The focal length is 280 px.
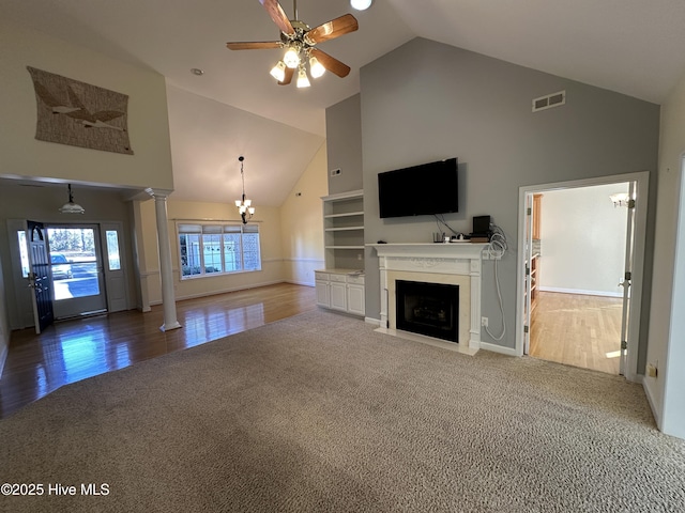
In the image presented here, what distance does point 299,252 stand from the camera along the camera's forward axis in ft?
31.3

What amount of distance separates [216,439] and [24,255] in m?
5.98

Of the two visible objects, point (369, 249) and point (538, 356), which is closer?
point (538, 356)

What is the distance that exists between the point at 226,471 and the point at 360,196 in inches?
177

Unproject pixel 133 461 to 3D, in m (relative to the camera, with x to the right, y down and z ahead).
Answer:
(-1.48, 1.45, 1.97)

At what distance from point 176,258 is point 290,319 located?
427 cm

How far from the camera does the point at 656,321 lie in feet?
7.95

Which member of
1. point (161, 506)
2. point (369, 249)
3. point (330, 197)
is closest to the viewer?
point (161, 506)

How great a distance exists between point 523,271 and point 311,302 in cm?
463

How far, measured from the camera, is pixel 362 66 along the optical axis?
4.57m

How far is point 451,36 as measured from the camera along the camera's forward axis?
133 inches

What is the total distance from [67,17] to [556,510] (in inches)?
247

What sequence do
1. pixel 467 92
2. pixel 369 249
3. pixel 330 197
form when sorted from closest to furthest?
pixel 467 92 < pixel 369 249 < pixel 330 197

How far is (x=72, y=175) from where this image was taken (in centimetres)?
371

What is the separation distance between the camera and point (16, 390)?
305cm

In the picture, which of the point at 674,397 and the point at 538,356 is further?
the point at 538,356

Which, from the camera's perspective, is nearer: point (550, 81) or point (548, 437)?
point (548, 437)

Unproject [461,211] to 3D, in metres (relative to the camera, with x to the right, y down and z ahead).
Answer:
(1.60, -0.61, 3.74)

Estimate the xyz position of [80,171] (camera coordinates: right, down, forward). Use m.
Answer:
(-3.55, -1.16, 3.78)

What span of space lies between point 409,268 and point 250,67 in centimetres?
398

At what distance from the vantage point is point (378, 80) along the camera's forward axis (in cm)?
442

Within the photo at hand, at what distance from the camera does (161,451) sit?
205cm

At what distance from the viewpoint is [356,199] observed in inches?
225
